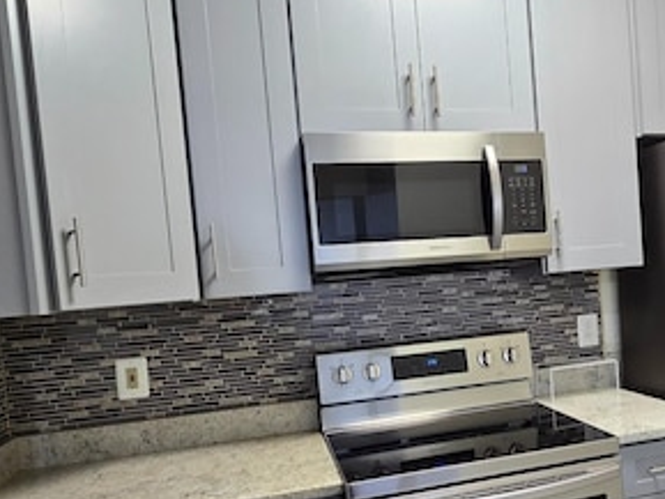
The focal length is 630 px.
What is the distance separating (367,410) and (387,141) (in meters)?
0.84

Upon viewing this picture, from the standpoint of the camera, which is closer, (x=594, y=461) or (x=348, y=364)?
(x=594, y=461)

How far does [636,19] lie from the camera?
2.01 meters

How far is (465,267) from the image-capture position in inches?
84.5

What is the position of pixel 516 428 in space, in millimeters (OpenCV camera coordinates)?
(552, 538, 1790)

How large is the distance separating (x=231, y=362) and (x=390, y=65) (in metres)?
1.01

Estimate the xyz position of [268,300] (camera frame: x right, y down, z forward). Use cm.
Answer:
(-18, 17, 206)

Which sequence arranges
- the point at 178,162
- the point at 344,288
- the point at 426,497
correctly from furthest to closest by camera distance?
the point at 344,288, the point at 178,162, the point at 426,497

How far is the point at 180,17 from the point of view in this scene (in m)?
1.79

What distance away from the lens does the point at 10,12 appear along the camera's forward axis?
146 centimetres

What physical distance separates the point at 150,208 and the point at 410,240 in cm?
67

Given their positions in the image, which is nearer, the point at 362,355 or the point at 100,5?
the point at 100,5

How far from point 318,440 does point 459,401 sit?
491 millimetres

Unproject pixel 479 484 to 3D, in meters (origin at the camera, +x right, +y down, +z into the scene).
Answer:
(0.36, 0.57, 1.46)

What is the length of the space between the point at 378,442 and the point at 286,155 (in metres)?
0.86

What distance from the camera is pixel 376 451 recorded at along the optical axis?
5.64 feet

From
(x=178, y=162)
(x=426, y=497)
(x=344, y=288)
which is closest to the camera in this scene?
(x=426, y=497)

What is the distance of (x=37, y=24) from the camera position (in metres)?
1.49

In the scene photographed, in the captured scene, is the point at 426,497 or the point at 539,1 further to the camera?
the point at 539,1

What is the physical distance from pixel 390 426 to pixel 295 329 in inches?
17.0

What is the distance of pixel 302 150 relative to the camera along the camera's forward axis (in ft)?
5.92

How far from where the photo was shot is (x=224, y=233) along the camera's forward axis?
70.7 inches

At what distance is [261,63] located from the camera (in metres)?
1.83
